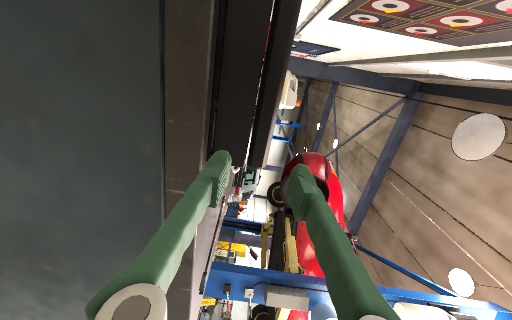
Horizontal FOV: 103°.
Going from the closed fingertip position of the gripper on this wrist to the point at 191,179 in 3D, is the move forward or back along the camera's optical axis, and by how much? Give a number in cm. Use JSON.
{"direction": "forward", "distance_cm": 4.9}

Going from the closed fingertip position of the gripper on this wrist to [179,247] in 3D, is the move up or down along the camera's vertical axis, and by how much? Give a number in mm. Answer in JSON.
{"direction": "down", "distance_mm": 25}

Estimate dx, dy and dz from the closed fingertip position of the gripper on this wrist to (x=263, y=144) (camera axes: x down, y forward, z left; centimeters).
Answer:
(-3.0, 5.1, -0.5)

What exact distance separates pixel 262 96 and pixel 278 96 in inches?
0.64

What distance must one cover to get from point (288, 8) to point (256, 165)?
0.15 meters

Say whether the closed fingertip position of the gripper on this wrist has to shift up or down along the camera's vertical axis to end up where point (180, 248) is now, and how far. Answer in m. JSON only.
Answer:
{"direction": "down", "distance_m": 0.027}

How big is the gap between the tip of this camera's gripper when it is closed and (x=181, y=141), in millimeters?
90

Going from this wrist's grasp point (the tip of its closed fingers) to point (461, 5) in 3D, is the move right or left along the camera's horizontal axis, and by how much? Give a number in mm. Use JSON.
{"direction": "right", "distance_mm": 780}

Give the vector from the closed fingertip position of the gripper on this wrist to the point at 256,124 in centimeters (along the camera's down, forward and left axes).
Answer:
(-5.1, 4.4, 0.2)

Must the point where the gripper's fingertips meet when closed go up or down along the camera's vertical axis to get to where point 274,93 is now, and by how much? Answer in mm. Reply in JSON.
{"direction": "up", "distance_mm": 79}

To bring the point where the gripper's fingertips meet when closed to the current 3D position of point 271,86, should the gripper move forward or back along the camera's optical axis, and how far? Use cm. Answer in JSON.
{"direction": "forward", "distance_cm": 2.6}

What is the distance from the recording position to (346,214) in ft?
23.51

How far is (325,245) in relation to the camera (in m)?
0.11

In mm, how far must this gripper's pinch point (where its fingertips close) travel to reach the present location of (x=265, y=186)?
19414

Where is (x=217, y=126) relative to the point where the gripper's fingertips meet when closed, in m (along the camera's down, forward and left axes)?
(-0.049, 0.044, 0.044)

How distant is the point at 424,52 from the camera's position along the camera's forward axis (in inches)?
68.21

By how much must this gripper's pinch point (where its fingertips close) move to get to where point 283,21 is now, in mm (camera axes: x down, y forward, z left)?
(-135, 4, -21)

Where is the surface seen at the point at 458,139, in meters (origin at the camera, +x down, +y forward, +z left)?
(-0.170, 1.706, -1.677)

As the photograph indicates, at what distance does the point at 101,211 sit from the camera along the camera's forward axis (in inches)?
9.74
